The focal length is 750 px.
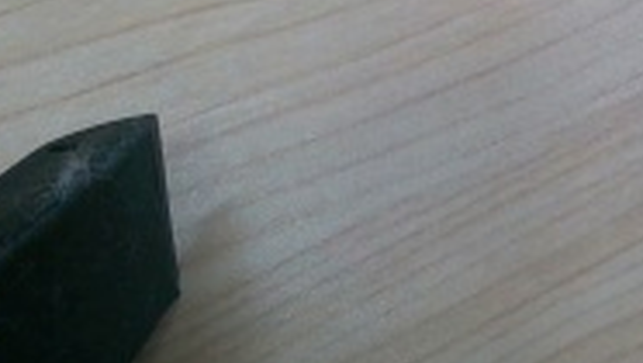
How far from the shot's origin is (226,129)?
0.364 ft

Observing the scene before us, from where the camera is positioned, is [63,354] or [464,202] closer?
[63,354]

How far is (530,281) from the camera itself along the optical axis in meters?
0.10

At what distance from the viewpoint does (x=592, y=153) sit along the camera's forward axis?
0.329 ft

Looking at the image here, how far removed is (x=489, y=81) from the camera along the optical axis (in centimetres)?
10.7

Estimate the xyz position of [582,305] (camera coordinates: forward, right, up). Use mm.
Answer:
(94, 33, -16)

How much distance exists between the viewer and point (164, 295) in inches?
3.82

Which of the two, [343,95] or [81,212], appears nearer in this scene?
[81,212]

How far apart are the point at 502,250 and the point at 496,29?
0.03 metres

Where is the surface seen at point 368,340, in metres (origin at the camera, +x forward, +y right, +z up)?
(0.097, 0.006, -0.020)

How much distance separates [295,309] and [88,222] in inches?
1.26

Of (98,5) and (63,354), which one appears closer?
(63,354)

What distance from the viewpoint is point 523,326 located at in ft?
0.31

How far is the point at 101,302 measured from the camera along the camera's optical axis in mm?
80

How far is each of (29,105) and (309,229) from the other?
4.6 centimetres

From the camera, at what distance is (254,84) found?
11.3 cm

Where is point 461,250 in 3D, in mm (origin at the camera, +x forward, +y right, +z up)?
(99, 19, -9)

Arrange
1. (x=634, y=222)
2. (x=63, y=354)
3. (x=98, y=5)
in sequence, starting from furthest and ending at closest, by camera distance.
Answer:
(x=98, y=5) > (x=634, y=222) > (x=63, y=354)

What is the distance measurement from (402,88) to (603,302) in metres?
0.04

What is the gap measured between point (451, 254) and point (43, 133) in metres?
0.06

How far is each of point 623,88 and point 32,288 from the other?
0.08 meters

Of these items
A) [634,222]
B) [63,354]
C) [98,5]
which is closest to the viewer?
[63,354]

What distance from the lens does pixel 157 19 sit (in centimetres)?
11.9
